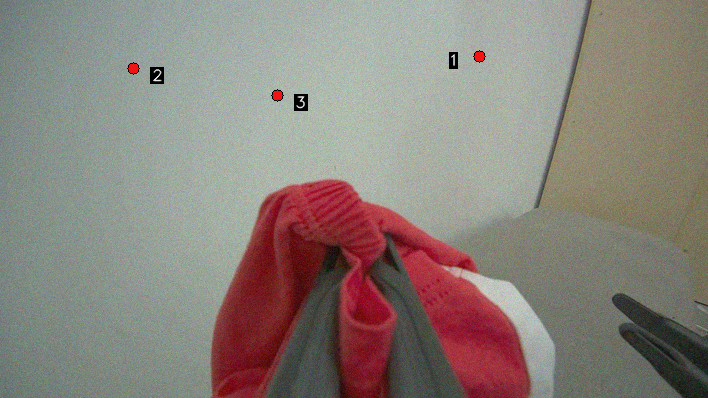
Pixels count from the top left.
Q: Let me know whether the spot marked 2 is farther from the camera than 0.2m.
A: Yes.
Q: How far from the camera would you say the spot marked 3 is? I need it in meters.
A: Roughly 0.469m.
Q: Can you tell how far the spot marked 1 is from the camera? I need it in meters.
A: Roughly 0.746m.
